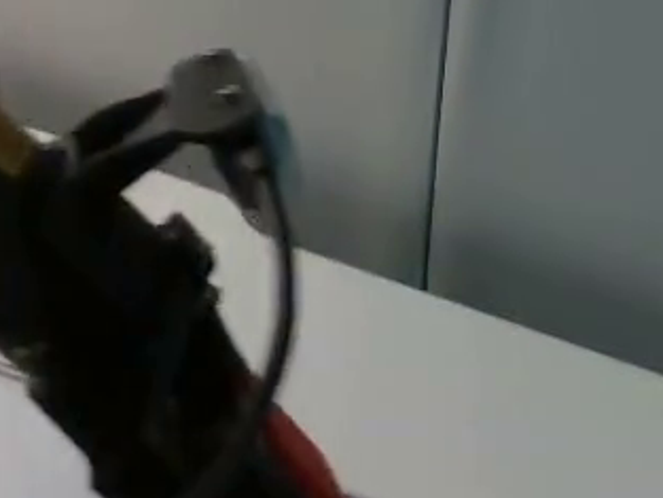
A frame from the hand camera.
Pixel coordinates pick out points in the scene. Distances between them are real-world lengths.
(1) Give me the direct distance from the spot at pixel (577, 289) to the spot at pixel (195, 331).
Solution: Roughly 0.550 meters in a straight line.
(2) For this image, is the spot at pixel (41, 439) less than 0.54 meters away from the camera? Answer yes or no.
Solution: no
(3) Is the spot at pixel (60, 446) more in the foreground than the spot at pixel (145, 225)? Answer yes or no.
Solution: no
(4) What's the camera's distance to the spot at pixel (195, 331)?
Solution: 0.403 meters or so.
(5) In this picture, how far from the camera is the spot at pixel (577, 289)?
Solution: It's 0.908 meters away.
(6) I want to know how far the spot at pixel (617, 431) is from the camera.
Solution: That's 0.788 meters.
(7) Estimate the distance from the camera to the spot at pixel (566, 416).
Solution: The spot at pixel (566, 416) sits about 0.796 meters away.
